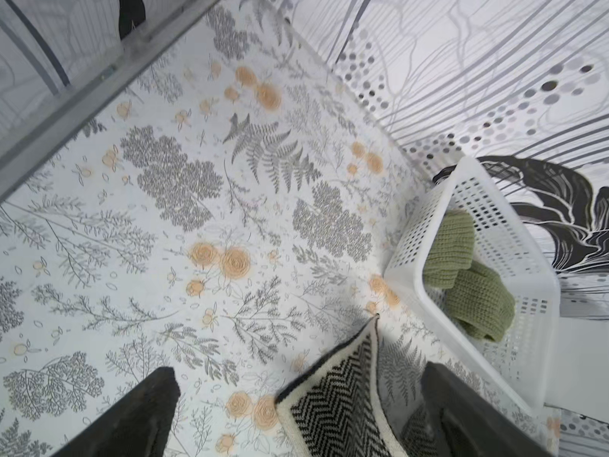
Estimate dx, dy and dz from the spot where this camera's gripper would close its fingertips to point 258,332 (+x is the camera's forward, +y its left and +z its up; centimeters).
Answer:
(24.0, 5.8, -7.7)

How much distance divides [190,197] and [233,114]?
13.2 centimetres

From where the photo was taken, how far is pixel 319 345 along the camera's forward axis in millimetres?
373

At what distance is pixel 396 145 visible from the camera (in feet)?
1.708

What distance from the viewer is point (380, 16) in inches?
15.22

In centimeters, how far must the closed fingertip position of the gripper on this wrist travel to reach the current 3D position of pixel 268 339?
26.4

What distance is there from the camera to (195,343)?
298mm

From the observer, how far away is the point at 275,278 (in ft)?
1.173

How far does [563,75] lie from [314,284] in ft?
1.394

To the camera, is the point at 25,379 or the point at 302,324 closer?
the point at 25,379

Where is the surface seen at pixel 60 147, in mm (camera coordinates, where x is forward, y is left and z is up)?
(268, 265, 83)

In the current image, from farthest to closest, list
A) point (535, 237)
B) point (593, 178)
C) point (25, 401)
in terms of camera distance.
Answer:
point (535, 237) > point (593, 178) > point (25, 401)

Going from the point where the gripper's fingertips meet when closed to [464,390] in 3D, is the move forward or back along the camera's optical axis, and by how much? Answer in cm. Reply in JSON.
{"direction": "back", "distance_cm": 2.1}

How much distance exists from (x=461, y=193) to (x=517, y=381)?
32.8 cm

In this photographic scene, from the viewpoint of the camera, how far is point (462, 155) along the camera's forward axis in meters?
0.508

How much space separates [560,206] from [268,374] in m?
0.600

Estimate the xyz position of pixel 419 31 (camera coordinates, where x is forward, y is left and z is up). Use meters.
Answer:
(0.382, -0.166, 0.268)

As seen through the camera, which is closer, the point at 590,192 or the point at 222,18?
the point at 222,18

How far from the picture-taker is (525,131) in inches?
16.97

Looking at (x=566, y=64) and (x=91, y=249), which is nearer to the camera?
(x=91, y=249)

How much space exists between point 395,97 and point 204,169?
1.179 feet

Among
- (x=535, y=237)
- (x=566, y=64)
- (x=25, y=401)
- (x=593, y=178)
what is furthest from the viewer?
(x=535, y=237)

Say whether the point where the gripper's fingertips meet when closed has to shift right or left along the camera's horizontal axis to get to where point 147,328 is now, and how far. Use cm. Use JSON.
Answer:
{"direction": "left", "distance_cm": 17.2}

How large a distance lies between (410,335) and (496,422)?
1.445 feet

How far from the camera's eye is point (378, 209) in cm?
47.2

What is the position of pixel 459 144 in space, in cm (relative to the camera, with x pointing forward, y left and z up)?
(49.4, -28.9, 14.6)

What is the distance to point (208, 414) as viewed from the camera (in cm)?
29.4
